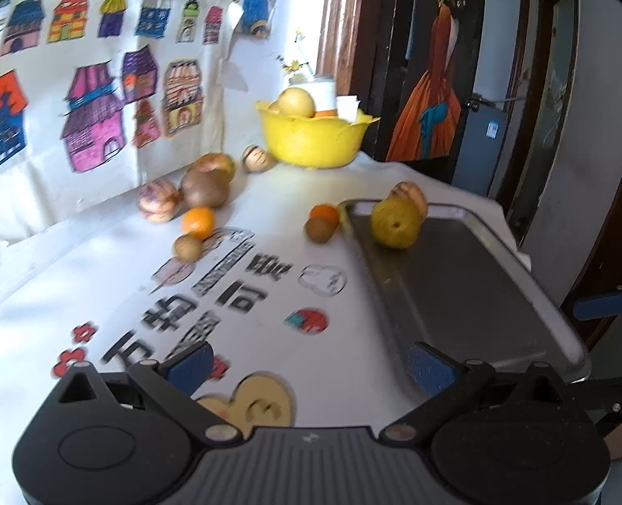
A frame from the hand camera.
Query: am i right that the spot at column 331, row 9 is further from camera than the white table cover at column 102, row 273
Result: yes
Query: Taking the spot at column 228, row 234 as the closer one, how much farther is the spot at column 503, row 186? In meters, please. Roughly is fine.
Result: 1.75
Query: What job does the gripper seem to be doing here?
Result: Probably sorting or moving fruit on a table
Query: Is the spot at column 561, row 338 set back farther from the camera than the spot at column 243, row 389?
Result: yes
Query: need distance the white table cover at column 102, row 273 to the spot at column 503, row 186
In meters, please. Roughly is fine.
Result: 2.59
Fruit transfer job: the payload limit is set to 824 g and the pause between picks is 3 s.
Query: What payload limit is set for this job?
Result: The payload limit is set to 824 g.
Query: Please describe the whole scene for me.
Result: A table with a printed white cover holds several round fruits, a metal tray and a yellow bowl with items in it. Colourful drawings of houses hang behind it on the left, and a dark doorway with an orange garment or cloth hanging by it is at the back. The black gripper reaches in from the bottom of the view.
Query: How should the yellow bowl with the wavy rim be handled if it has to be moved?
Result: Keep it level and lift it gently, since there are things inside that could tip out.
